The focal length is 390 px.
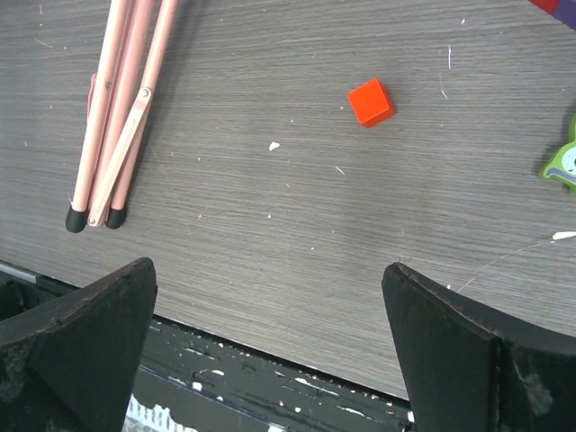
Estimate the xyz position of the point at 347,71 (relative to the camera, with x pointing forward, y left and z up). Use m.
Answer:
(0.316, -0.048, 0.116)

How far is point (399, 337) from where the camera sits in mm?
132

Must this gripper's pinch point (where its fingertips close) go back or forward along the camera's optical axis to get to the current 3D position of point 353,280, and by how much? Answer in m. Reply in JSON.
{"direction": "forward", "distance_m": 0.176}

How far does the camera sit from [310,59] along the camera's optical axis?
1.078ft

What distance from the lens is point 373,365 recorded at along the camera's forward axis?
0.32 meters

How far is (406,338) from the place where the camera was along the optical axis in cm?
12.5

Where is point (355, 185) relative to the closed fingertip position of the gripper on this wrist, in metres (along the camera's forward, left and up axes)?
(0.170, -0.063, 0.044)

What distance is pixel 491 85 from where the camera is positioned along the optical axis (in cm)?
27.4

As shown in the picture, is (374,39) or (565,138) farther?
(374,39)

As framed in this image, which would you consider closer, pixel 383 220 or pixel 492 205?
pixel 492 205

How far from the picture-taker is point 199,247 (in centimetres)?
39.0

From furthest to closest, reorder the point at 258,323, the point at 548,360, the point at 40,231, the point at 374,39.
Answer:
the point at 40,231 → the point at 258,323 → the point at 374,39 → the point at 548,360

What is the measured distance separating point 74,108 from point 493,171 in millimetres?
448

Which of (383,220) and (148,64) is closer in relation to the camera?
(383,220)

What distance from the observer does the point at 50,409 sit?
0.08 m

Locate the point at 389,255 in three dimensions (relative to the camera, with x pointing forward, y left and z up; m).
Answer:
(0.311, -0.080, -0.031)

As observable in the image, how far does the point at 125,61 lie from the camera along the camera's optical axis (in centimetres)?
33.8

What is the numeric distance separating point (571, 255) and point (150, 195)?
0.37 m

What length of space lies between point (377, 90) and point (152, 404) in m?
0.40

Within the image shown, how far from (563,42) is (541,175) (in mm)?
86

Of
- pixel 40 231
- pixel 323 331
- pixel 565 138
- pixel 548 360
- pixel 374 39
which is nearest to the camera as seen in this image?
pixel 548 360

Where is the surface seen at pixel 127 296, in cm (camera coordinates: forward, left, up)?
(11.9, 5.0, -2.5)

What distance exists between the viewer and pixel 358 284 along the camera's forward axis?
0.32m

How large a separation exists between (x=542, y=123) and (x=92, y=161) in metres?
0.37

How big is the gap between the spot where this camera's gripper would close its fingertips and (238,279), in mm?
230

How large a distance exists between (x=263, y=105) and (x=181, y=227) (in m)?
0.15

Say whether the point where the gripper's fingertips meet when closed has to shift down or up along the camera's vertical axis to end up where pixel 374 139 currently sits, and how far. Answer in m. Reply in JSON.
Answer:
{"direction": "up", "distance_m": 0.080}
